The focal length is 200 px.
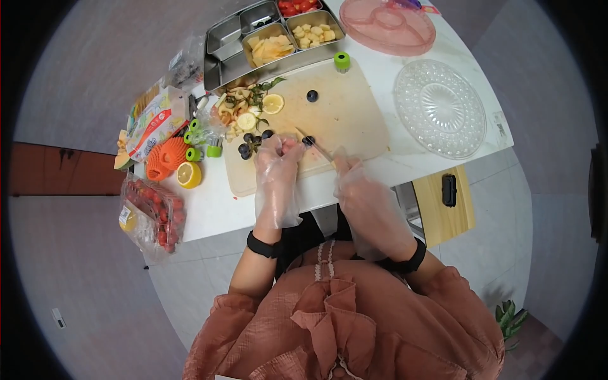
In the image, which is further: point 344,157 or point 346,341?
point 344,157

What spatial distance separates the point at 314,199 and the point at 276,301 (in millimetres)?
197

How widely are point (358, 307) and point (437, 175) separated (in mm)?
589

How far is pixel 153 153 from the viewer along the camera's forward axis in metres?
0.371

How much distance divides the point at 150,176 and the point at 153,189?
0.139ft

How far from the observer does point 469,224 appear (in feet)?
1.794

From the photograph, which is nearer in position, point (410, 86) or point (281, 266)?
point (410, 86)

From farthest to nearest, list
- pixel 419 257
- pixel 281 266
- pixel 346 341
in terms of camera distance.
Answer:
pixel 281 266 > pixel 419 257 > pixel 346 341

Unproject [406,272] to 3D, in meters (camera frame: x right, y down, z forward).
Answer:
(0.170, 0.135, 0.282)

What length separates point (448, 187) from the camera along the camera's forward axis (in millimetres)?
559

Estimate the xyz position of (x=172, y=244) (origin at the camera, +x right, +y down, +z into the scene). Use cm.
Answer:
(-33.5, 12.8, 39.0)

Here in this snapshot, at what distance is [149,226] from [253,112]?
345 millimetres

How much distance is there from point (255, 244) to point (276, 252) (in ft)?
0.144

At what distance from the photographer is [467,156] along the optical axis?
0.290 metres

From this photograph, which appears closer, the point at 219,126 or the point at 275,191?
the point at 275,191

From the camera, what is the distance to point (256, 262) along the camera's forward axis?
31.5 centimetres

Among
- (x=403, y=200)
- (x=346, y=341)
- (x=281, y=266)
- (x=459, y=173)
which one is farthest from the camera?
(x=403, y=200)

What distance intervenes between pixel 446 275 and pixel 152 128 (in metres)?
0.692

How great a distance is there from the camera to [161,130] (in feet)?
1.186

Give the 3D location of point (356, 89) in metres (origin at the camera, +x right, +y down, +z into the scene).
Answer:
(0.100, -0.208, 0.344)

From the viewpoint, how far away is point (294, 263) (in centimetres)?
45.8

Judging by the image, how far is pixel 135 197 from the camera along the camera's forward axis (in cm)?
34.9

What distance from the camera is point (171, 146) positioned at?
352 millimetres
